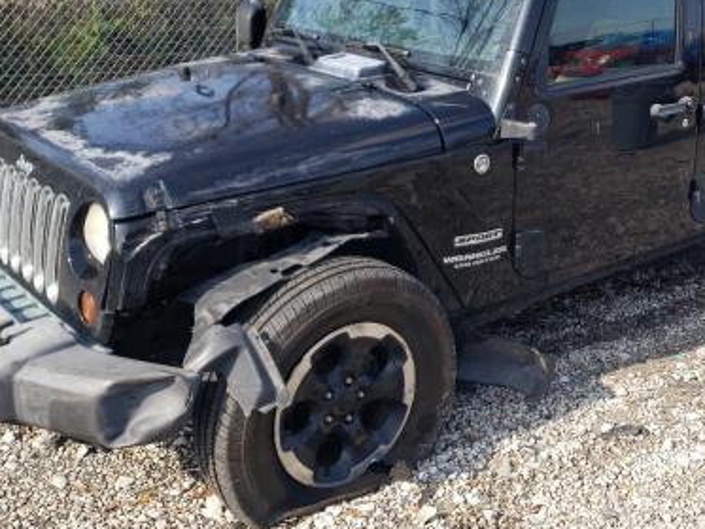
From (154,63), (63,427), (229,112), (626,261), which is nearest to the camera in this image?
(63,427)

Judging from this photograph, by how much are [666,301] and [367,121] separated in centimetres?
233

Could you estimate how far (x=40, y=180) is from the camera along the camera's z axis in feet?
10.6

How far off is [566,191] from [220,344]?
1550 millimetres

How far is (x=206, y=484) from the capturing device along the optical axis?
3.33 m

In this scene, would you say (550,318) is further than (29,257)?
Yes

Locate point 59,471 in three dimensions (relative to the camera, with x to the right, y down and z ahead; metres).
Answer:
(-1.01, 0.71, 3.52)

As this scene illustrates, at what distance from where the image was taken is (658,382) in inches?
157

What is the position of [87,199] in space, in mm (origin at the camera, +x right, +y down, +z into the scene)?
(-785, -198, 2961)

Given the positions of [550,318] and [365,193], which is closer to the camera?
[365,193]

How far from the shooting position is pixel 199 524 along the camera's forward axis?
3.20m

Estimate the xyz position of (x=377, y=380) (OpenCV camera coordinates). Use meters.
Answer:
(0.08, 0.38, 3.19)

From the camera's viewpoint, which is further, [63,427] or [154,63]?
[154,63]

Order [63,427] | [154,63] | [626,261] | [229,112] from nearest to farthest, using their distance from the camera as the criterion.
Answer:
1. [63,427]
2. [229,112]
3. [626,261]
4. [154,63]

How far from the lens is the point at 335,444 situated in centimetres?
325

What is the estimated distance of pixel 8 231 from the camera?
3.49 meters

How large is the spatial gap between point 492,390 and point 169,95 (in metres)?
1.72

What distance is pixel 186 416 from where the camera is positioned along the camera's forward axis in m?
2.78

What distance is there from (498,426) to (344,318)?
989mm

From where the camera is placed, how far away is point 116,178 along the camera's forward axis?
9.52 feet

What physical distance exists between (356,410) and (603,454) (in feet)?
3.17

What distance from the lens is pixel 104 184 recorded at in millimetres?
2893

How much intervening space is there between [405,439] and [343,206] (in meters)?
0.84
